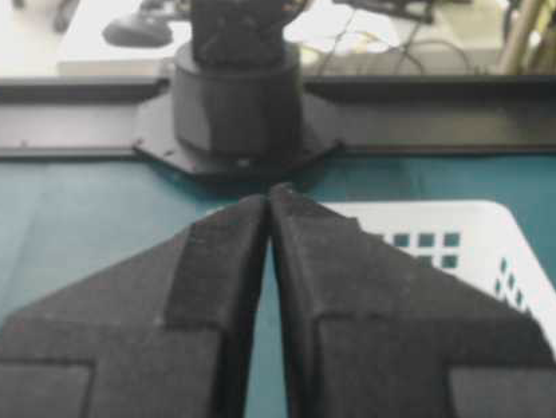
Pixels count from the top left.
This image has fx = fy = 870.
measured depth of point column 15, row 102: 34.8 in
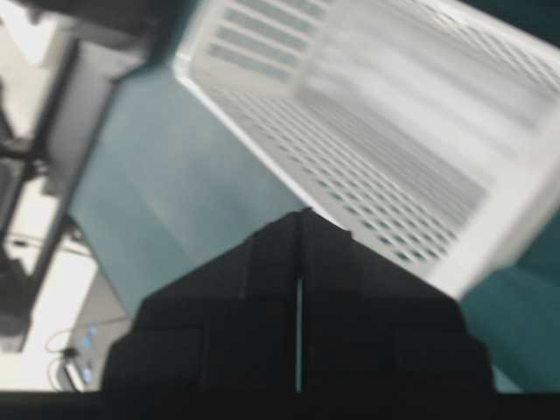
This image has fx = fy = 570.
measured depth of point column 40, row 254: 33.4 in
